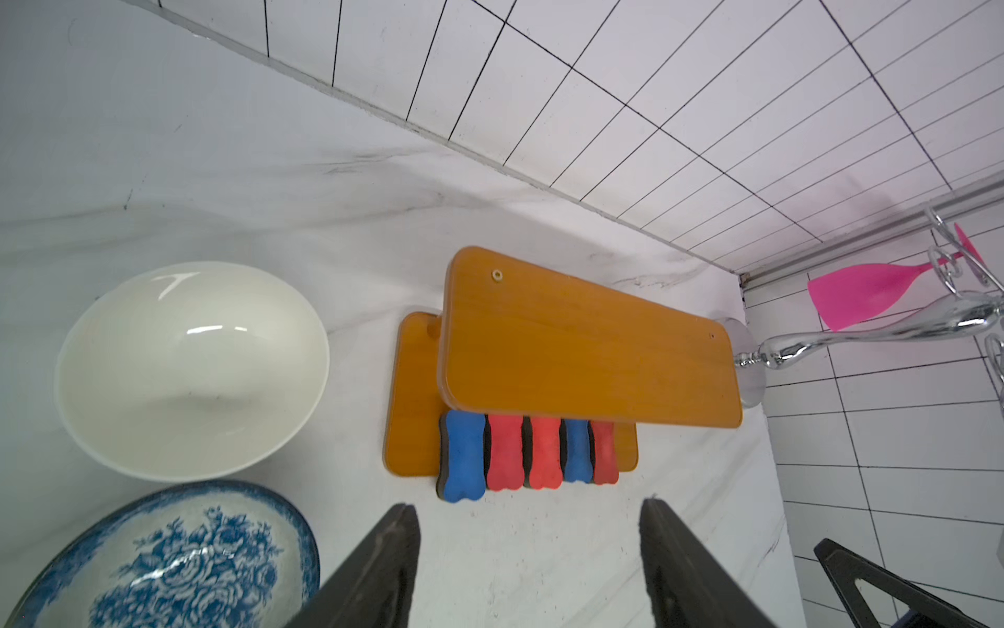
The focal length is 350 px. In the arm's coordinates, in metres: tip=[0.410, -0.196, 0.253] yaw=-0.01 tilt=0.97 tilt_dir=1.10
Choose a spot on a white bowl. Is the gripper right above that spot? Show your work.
White bowl: pixel (191, 370)
Going straight down, the gripper lands at: (357, 477)
Offset right in the image ≈ -0.118 m
Offset up in the image ≈ 0.067 m
Image right, in the arm's axes = (cos(yaw), sin(yaw)) = (cos(-0.01), sin(-0.01)) = (1.000, -0.010)
Image up, in the arm's axes = (-sin(yaw), cos(yaw)) = (0.010, 1.000)
Move = offset right × image right + offset up × image up = -0.118 × (1.000, -0.010) + 0.067 × (0.010, 1.000) = (-0.117, 0.068) m
Goal = tip + move = (0.410, -0.196) + (-0.117, 0.068) = (0.293, -0.128) m
Length of the move = √((-0.117)² + 0.068²) = 0.135 m
Lined up (within 0.02 m)? 0.135 ≥ 0.02, so no
